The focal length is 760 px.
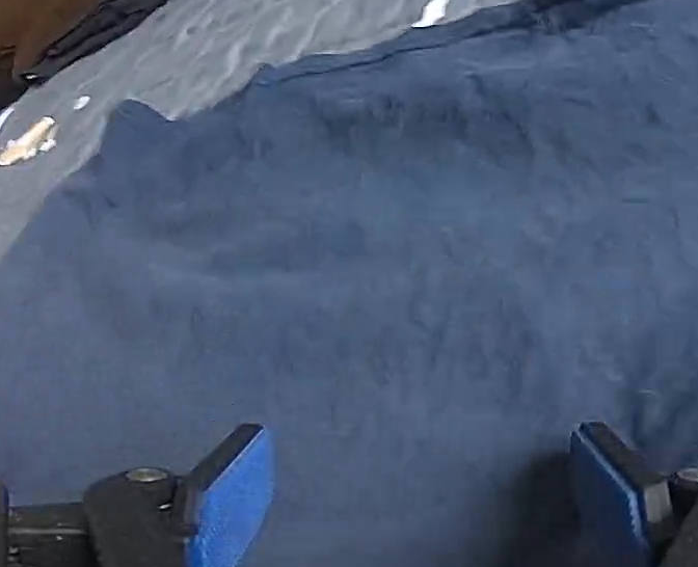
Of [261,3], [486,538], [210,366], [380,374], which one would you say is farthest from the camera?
[261,3]

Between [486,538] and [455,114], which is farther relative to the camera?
[455,114]

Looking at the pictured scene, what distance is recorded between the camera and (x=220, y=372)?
10.03 inches

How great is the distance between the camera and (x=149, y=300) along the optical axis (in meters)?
0.315

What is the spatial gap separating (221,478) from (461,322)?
115mm

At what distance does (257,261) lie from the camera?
292 millimetres

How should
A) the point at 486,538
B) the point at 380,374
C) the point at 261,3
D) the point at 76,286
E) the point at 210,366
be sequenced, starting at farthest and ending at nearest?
the point at 261,3, the point at 76,286, the point at 210,366, the point at 380,374, the point at 486,538

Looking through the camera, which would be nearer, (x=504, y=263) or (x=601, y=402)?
(x=601, y=402)

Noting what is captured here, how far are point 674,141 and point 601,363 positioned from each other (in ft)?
0.260

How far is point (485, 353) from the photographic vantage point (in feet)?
0.649

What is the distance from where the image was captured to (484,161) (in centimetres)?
25.1

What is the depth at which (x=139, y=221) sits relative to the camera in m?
0.381

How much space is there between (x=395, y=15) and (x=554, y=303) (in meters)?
0.255

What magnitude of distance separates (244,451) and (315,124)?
0.224m

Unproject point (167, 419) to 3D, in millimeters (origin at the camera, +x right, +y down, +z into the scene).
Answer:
(-61, 45, 253)

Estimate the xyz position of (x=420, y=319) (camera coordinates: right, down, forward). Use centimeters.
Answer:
(2.0, 1.0, 22.0)

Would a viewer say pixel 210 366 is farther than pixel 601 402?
Yes

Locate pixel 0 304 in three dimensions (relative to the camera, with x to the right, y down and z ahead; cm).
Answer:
(-18.9, 1.3, 38.9)

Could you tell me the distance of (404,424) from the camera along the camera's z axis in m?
0.197

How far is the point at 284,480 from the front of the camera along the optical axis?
0.675 ft

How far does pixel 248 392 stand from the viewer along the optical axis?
0.239 m

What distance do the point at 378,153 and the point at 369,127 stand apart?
0.013 m

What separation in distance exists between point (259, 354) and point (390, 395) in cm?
6.0
